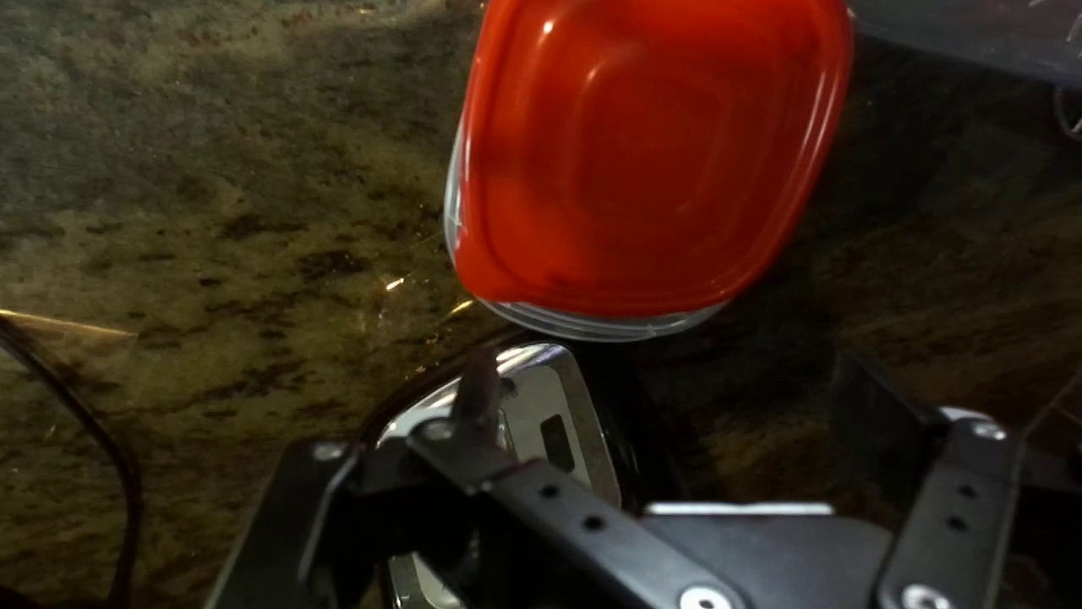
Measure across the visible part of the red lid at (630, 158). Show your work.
True span ≈ 15.3 cm
Edge pixels: (462, 158), (822, 158)
Span in pixels = 822 − 462 = 360 px
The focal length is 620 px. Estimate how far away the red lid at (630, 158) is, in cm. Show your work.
Distance = focal length × true span / span in pixels = 620 × 15.3 / 360 = 26.4 cm
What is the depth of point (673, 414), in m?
0.478
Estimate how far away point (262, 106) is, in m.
0.295
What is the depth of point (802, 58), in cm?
25.0
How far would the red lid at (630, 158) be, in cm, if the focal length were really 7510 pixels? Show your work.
Distance = focal length × true span / span in pixels = 7510 × 15.3 / 360 = 319.2 cm
